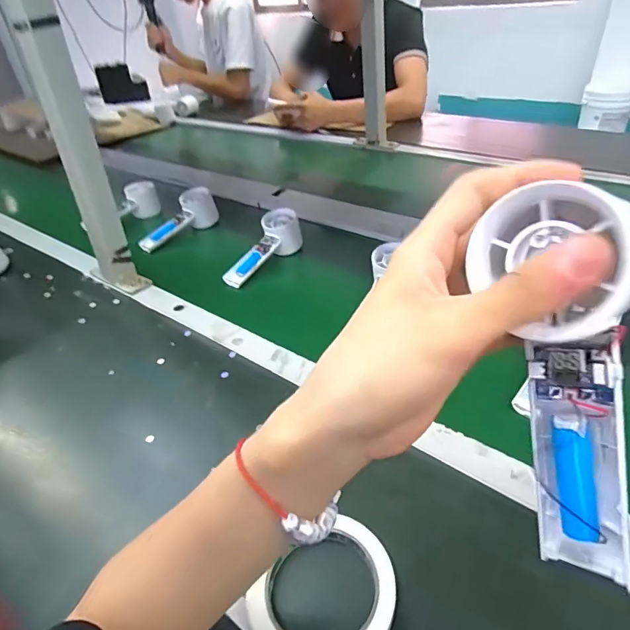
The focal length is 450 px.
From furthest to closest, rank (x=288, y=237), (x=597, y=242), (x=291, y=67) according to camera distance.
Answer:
(x=291, y=67) → (x=288, y=237) → (x=597, y=242)

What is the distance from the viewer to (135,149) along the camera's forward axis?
1.416 m

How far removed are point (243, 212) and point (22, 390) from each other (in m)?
0.492

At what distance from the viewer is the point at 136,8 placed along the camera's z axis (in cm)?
165.2

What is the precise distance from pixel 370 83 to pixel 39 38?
0.684 m

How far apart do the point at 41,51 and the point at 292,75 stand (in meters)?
0.949

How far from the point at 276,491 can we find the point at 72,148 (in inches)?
22.15

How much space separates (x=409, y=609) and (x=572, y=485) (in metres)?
0.238

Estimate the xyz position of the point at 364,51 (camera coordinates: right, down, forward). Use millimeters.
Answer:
(108, -571, 965)

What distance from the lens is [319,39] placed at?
53.20 inches

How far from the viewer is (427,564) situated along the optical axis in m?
0.367

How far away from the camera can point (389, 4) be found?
121.5 centimetres

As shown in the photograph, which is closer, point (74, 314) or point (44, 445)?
point (44, 445)

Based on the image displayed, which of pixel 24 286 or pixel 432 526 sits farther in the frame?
pixel 24 286

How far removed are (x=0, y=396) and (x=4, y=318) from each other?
7.74 inches

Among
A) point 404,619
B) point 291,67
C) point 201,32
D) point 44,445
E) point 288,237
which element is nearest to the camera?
point 404,619

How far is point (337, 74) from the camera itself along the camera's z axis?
4.621 ft

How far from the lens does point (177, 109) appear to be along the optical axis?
144.8cm

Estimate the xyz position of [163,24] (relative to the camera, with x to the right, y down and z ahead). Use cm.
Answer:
(-54.2, -104.3, 159.8)

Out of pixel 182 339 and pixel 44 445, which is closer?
pixel 44 445

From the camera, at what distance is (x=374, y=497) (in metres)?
0.388

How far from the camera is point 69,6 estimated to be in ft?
4.928

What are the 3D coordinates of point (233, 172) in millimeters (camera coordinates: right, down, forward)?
(-310, -546, 1706)
